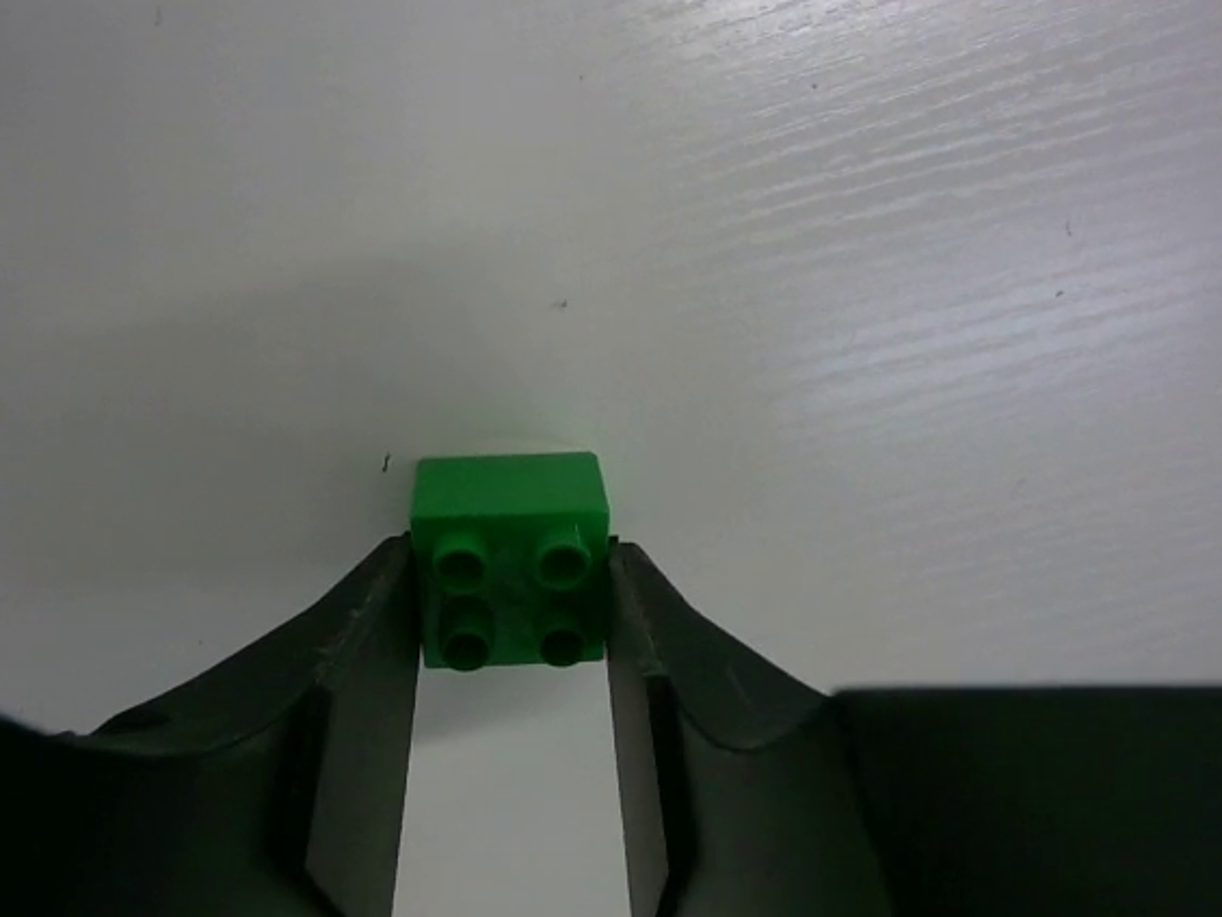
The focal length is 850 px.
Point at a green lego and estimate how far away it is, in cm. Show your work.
Pixel: (509, 530)
Opposite edges: (508, 457), (515, 663)
Span in pixels = √((515 − 508)² + (663 − 457)²) = 206 px
Actual span ≈ 3.4 cm
Distance = focal length × actual span / span in pixels = 850 × 3.4 / 206 = 14.0 cm
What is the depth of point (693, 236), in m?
0.131
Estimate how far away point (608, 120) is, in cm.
12.2
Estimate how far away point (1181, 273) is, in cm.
13.9
